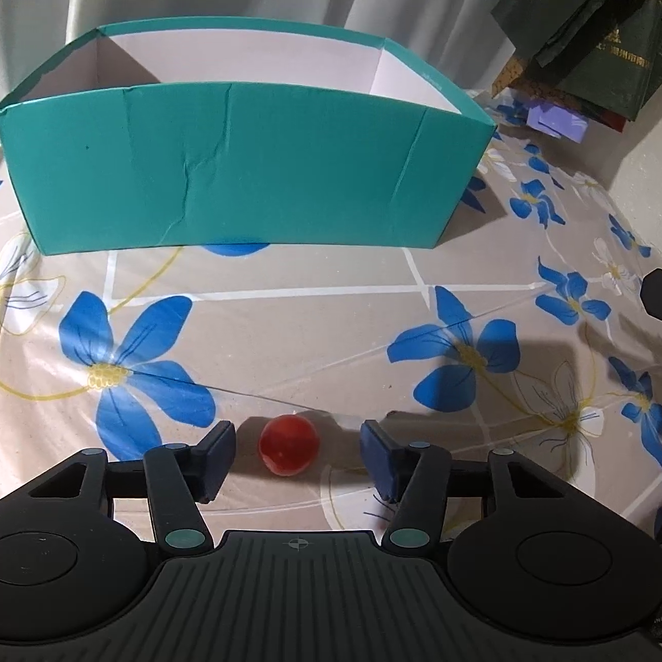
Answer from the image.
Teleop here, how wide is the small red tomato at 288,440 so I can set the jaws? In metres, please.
0.026 m
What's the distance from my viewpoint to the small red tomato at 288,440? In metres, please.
0.158 m
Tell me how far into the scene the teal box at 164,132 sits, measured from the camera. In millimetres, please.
160 mm
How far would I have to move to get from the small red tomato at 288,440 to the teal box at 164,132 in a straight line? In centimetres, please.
15.7 cm
